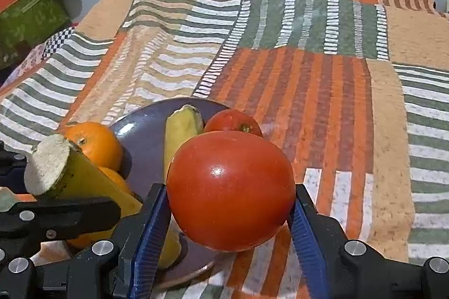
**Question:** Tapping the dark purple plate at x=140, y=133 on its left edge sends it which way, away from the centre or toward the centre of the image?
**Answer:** Toward the centre.

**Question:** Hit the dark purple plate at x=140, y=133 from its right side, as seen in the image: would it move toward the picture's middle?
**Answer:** No.

